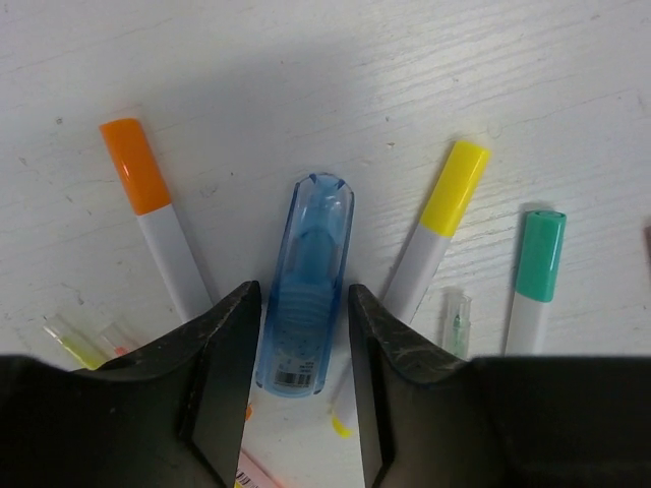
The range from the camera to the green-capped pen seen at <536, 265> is 13.9 cm.
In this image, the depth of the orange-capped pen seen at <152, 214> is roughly 13.4 cm.
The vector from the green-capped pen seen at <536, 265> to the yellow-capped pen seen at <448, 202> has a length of 4.1 cm.
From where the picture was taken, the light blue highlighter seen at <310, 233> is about 13.3 cm away.
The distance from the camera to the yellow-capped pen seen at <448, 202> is 13.1 cm.
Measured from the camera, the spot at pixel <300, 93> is 12.8 cm away.
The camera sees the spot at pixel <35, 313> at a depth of 15.7 cm.
